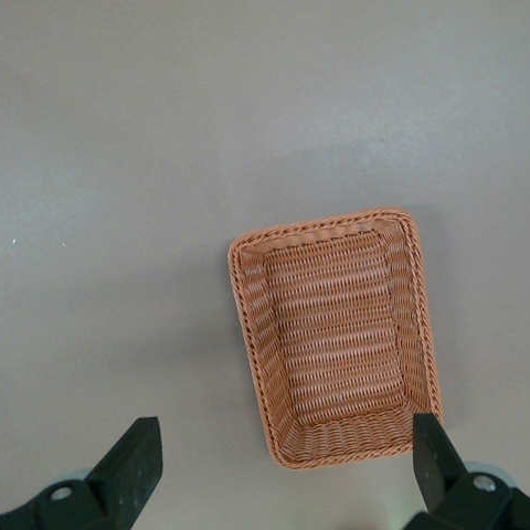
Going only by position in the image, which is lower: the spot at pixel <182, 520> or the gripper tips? The spot at pixel <182, 520>
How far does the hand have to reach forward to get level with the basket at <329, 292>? Roughly 44.5cm
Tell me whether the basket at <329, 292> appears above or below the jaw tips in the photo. Above
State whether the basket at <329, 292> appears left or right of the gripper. Right
